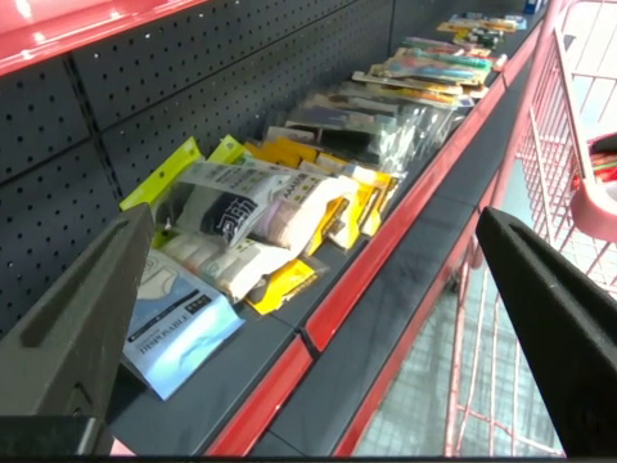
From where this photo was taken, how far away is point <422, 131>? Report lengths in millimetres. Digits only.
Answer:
762
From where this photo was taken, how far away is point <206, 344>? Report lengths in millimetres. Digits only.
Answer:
440
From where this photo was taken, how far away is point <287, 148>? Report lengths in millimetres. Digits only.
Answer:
690
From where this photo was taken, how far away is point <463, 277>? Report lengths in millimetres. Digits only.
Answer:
1052
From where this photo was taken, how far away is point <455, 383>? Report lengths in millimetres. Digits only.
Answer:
873
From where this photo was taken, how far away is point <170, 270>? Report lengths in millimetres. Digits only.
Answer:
498
